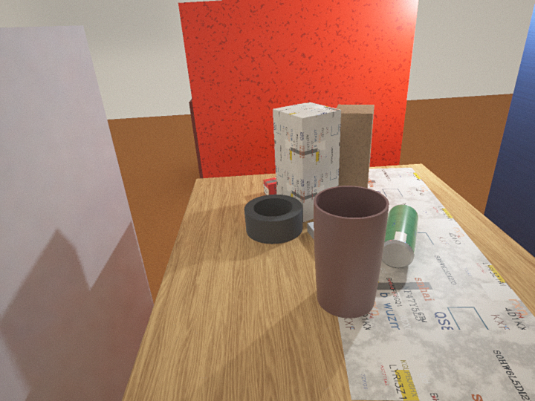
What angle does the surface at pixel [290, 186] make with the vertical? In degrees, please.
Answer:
0°
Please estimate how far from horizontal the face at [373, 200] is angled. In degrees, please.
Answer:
90°
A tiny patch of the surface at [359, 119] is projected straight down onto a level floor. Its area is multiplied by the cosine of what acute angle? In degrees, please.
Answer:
90°
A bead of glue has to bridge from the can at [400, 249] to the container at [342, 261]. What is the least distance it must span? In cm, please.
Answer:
5.5 centimetres
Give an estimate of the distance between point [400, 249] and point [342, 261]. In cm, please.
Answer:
16.1 centimetres
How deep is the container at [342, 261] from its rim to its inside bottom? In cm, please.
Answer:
15.6 centimetres
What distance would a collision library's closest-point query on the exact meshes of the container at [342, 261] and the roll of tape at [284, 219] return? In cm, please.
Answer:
12.9 centimetres
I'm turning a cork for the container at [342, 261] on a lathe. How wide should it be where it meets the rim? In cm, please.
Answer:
8.7 centimetres
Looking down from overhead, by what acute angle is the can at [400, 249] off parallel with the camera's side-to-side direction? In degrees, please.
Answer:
67°
